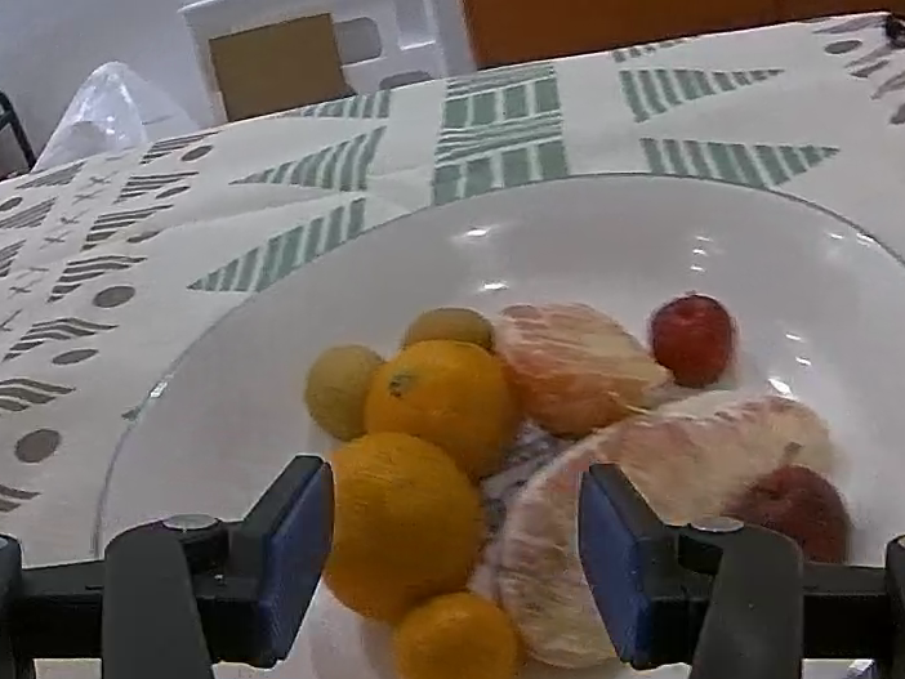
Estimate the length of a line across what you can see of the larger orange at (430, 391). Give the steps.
Real size ≈ 3.7 cm
Opposite edges: (380, 368), (516, 430)
Size in the image = √((516 − 380)² + (430 − 368)²) = 149 px
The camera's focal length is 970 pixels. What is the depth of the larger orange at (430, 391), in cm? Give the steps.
Distance from the camera = focal length × real size / size in the image = 970 × 3.7 / 149 = 24.1 cm
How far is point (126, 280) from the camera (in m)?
0.394
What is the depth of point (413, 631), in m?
0.184
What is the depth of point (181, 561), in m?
0.087
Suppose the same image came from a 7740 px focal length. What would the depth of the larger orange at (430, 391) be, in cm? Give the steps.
Distance from the camera = focal length × real size / size in the image = 7740 × 3.7 / 149 = 192.2 cm
